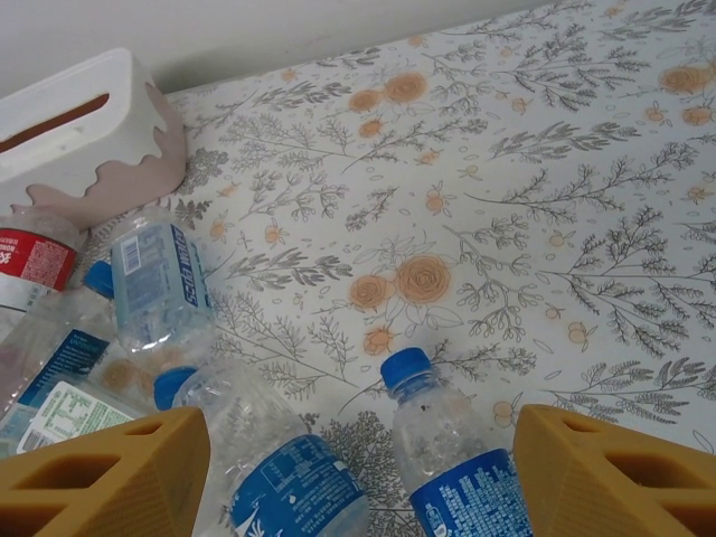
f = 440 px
### Distance of point <473, 415> from the lens?
[A] 227 mm [B] 136 mm [C] 81 mm
A

### Distance of point <633, 143> from the lens?
[A] 325 mm [B] 173 mm
A

### Distance of point <361, 97> from the lens?
[A] 259 mm [B] 698 mm [C] 425 mm
C

